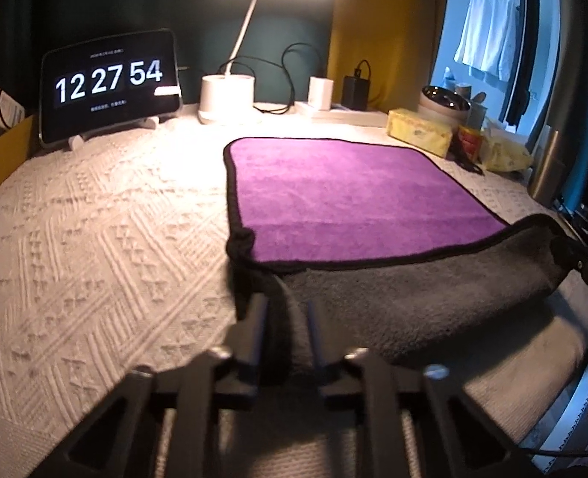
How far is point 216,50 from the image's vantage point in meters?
0.379

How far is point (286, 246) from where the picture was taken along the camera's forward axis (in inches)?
6.82

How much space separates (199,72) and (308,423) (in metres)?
0.537

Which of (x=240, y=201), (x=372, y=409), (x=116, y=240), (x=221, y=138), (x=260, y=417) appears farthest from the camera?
(x=221, y=138)

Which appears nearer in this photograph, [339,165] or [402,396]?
[402,396]

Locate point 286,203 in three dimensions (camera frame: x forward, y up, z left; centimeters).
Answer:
(21.4, 2.9, 0.6)

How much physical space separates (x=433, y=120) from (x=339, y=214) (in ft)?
1.242

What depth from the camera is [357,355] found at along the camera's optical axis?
0.074m

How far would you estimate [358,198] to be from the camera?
23.5 cm

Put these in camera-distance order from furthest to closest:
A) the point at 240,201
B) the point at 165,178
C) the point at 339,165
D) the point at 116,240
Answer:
the point at 339,165, the point at 165,178, the point at 240,201, the point at 116,240

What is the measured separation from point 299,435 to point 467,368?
104mm

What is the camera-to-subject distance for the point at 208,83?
0.363 metres

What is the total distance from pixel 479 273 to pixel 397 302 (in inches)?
3.34

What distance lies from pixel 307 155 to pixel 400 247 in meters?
0.166

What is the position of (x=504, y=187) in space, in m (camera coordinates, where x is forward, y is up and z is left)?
(0.357, 0.092, -0.385)

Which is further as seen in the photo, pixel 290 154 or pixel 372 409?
pixel 290 154

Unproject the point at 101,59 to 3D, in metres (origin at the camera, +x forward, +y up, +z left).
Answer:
(0.265, 0.298, 0.315)

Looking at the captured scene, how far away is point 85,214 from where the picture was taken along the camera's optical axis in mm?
173

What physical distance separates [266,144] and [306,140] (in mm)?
64

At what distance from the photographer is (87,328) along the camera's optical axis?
10.4cm

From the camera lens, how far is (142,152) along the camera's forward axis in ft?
0.891

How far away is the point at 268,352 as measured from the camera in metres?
0.090
